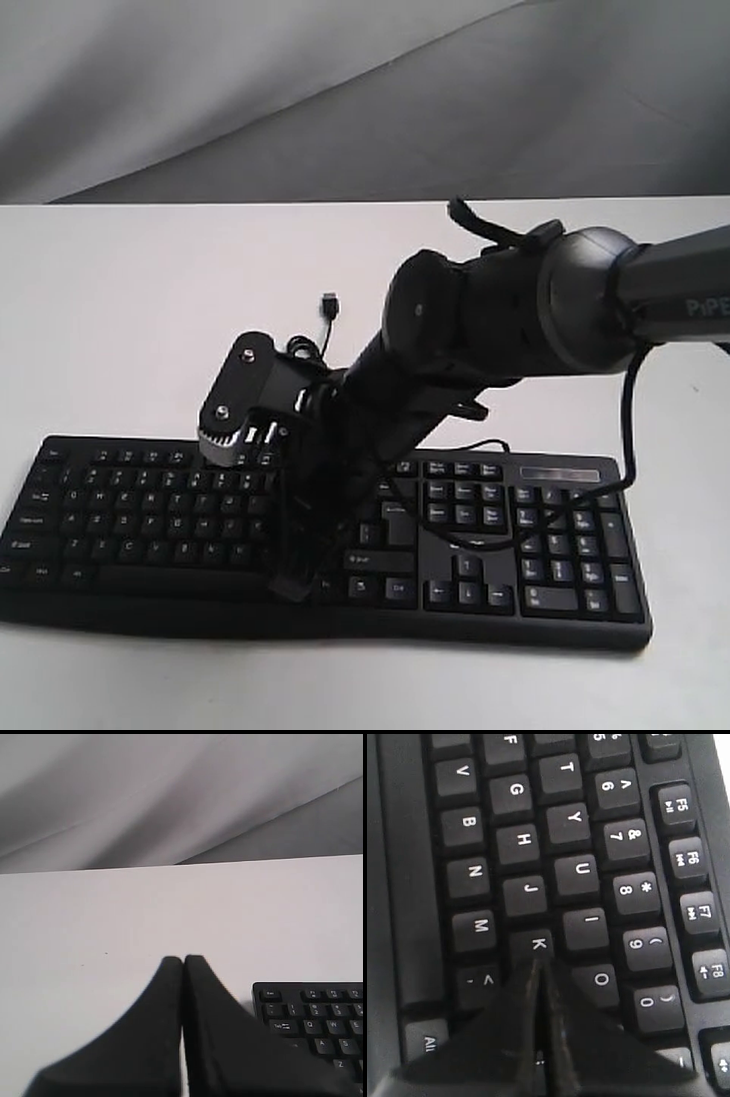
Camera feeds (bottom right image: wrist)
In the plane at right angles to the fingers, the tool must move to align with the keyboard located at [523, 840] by 0.006 meters to the left and 0.047 meters up.
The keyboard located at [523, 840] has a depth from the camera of 0.135 meters.
